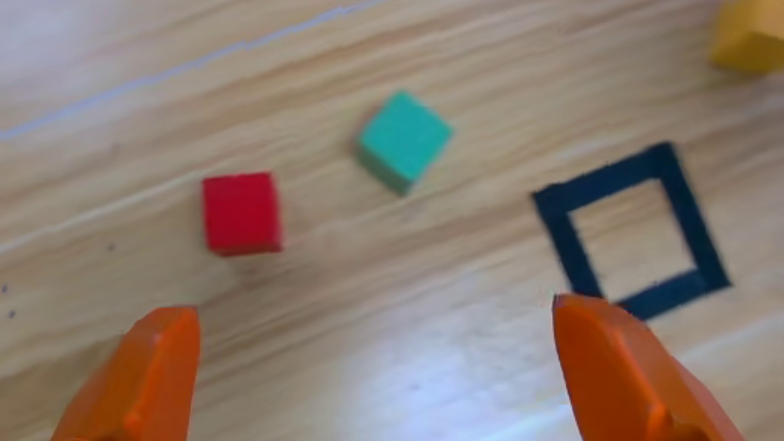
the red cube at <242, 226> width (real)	4.1 cm
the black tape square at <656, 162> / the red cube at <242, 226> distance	26.7 cm
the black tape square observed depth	38.2 cm
